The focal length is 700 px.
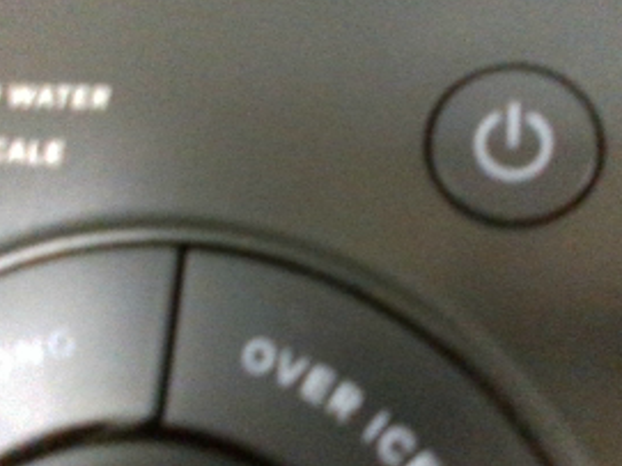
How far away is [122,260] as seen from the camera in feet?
0.171

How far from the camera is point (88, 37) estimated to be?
5.7 centimetres

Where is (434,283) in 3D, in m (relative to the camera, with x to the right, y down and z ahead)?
(0.009, 0.004, 0.049)

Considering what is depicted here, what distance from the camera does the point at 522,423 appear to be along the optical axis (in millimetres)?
46

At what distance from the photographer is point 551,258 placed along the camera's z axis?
0.158 feet

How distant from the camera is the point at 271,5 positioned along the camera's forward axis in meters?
0.055

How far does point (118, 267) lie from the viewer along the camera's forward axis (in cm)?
5.2

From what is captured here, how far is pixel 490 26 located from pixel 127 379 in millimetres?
37

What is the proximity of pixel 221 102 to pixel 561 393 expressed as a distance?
0.032 m

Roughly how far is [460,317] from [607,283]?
0.40 inches

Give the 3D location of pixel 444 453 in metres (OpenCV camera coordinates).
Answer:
(0.009, 0.014, 0.046)

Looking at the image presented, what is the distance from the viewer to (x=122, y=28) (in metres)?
0.057

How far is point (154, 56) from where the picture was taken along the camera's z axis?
0.184 feet

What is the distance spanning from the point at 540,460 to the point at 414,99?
2.7 cm

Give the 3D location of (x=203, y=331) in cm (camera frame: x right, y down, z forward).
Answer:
(-0.8, 0.7, 5.0)

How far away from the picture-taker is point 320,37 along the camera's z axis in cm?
5.4
